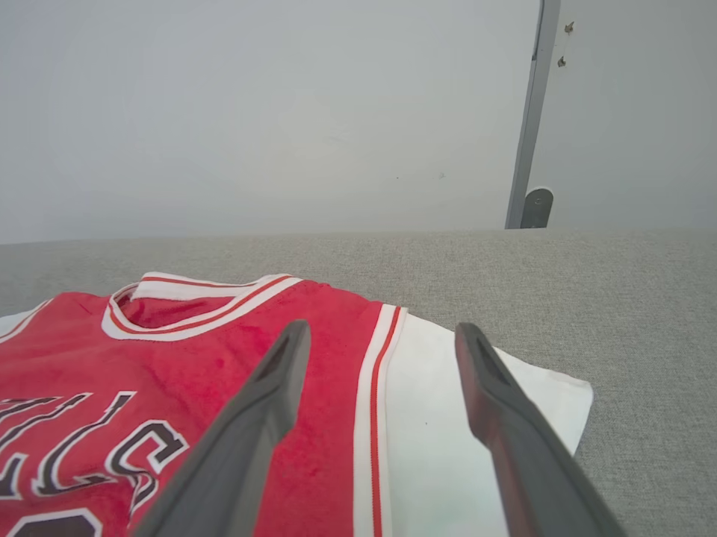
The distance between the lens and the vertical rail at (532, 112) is 468 mm.
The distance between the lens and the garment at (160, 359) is 229 mm.
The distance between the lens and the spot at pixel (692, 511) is 154 mm.
